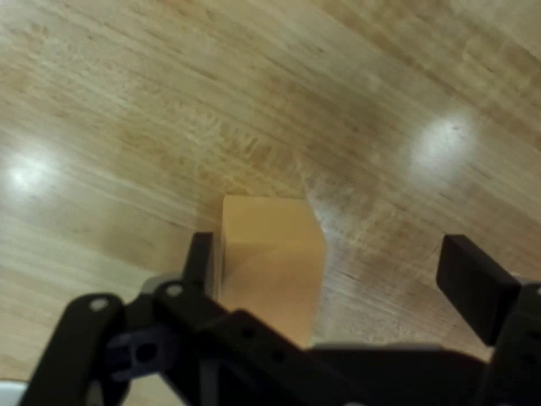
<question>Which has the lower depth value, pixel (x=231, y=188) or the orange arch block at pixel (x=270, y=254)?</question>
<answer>Should be the orange arch block at pixel (x=270, y=254).</answer>
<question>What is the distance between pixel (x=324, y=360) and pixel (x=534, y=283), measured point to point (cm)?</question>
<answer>Somewhere around 7.5 centimetres.</answer>
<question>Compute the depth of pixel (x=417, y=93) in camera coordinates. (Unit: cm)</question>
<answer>Around 17.2 centimetres.</answer>
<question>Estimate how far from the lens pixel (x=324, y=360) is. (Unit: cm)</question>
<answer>Somewhere near 8.9 centimetres.</answer>
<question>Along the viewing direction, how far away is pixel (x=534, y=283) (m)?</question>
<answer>Somewhere near 0.124 metres.</answer>
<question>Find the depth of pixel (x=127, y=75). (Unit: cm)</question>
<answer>About 15.0 centimetres from the camera.</answer>
